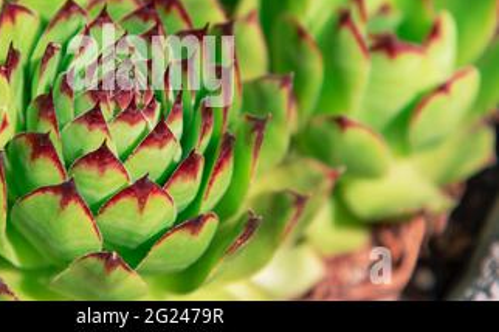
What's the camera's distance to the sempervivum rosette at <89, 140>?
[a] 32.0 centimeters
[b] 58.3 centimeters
[a]

